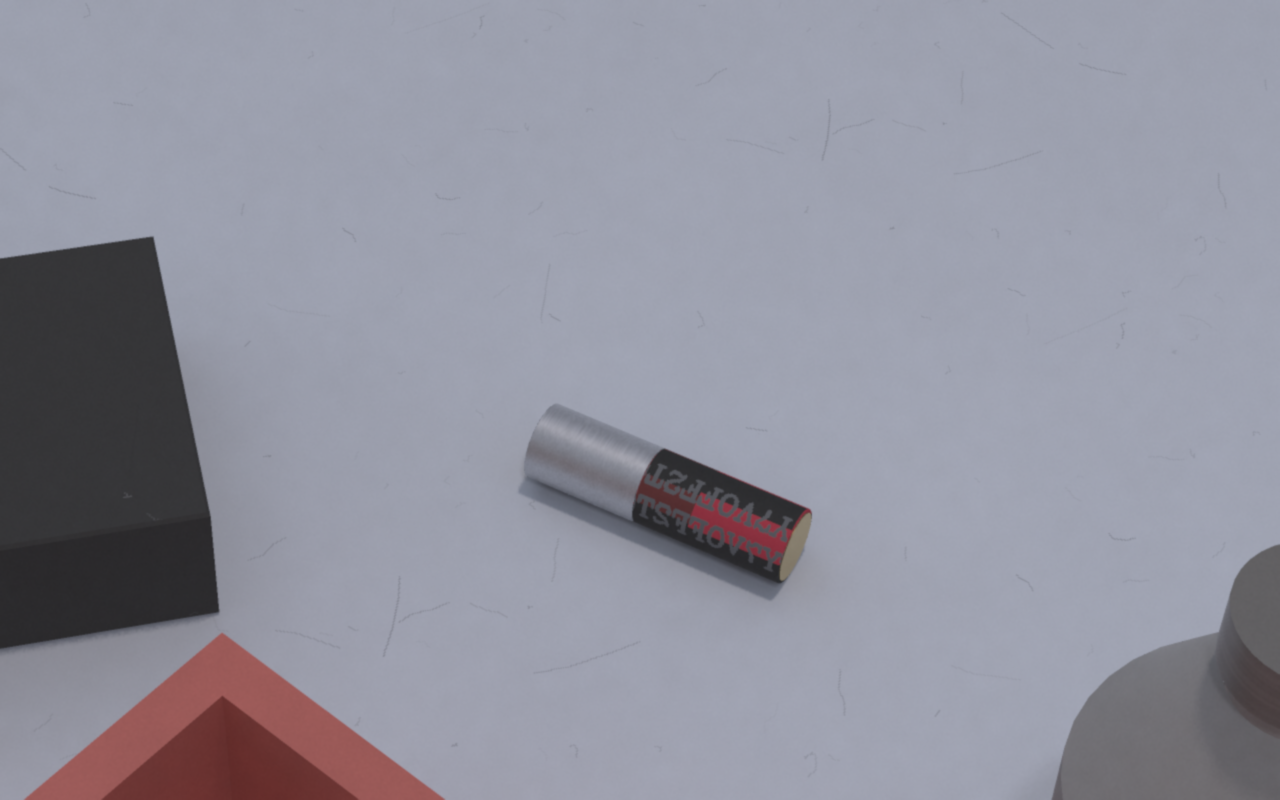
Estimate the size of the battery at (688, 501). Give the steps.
Physical size ~ 6.7 cm
Edge pixels: (532, 436), (802, 549)
Size in pixels = sqrt((802 - 532)**2 + (549 - 436)**2) = 293 px
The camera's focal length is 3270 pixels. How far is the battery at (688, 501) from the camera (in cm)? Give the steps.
Distance = focal length * physical size / size in pixels = 3270 * 6.7 / 293 = 74.8 cm
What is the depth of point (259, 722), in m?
0.619
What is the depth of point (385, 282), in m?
0.797
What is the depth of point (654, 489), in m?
0.736
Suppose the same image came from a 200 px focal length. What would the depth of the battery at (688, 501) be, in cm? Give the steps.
Distance = focal length * physical size / size in pixels = 200 * 6.7 / 293 = 4.6 cm
